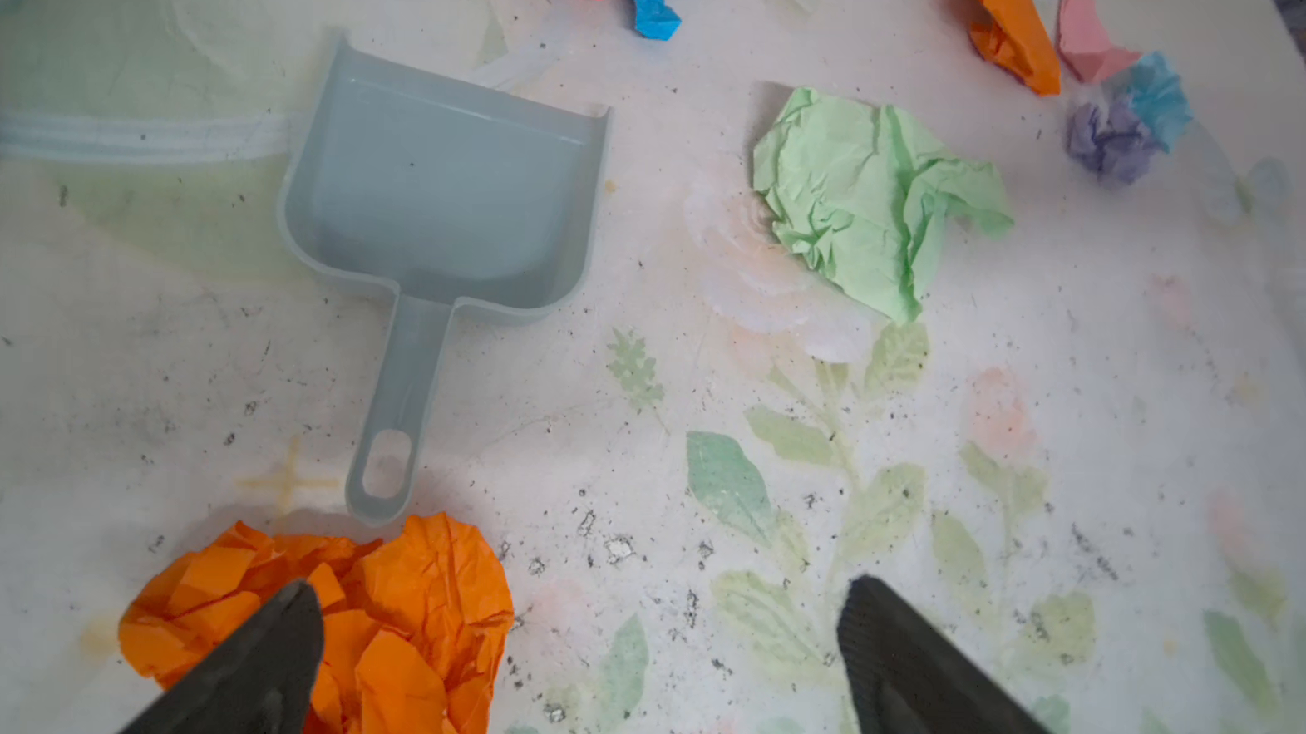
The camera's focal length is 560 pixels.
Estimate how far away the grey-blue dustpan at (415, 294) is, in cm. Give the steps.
Real size ~ 18.3 cm
Edges: (353, 512), (476, 85)
Apparent size = sqrt((476 - 353)**2 + (512 - 85)**2) = 444 px
Distance from the camera = focal length * real size / apparent size = 560 * 18.3 / 444 = 23.1 cm
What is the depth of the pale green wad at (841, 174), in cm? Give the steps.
Real size ~ 11.0 cm
Edges: (771, 125), (941, 245)
Apparent size = sqrt((941 - 771)**2 + (245 - 125)**2) = 208 px
Distance from the camera = focal length * real size / apparent size = 560 * 11.0 / 208 = 29.6 cm
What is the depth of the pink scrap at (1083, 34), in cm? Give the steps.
Real size ~ 6.3 cm
Edges: (1059, 4), (1115, 73)
Apparent size = sqrt((1115 - 1059)**2 + (73 - 4)**2) = 89 px
Distance from the camera = focal length * real size / apparent size = 560 * 6.3 / 89 = 39.6 cm
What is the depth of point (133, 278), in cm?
20.7
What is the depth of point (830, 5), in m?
0.350
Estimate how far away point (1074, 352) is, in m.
0.317
